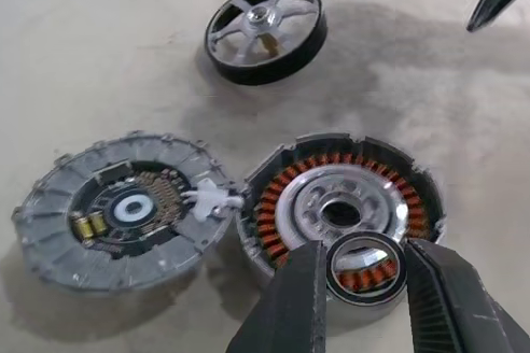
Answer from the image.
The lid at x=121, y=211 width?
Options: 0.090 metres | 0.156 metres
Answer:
0.090 metres
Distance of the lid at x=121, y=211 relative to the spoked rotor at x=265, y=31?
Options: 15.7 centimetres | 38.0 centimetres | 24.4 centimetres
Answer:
15.7 centimetres
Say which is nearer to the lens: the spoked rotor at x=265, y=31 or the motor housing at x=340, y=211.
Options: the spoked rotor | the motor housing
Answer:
the motor housing
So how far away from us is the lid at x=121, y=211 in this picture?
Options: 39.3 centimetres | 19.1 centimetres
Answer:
19.1 centimetres
